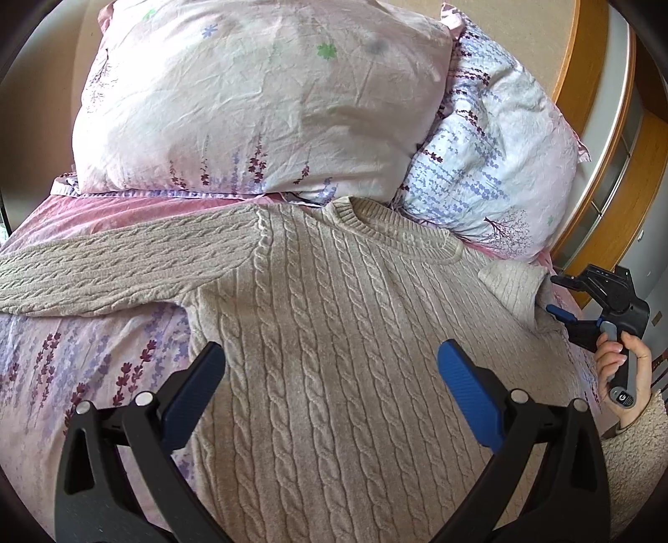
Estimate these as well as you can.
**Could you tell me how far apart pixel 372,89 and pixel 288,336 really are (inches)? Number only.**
10.8

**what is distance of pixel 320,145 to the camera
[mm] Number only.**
266

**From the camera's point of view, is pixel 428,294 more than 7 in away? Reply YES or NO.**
YES.

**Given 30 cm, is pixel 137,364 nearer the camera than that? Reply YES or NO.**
YES.

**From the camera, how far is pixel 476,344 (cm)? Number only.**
23.2

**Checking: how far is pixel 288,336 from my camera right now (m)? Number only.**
0.175

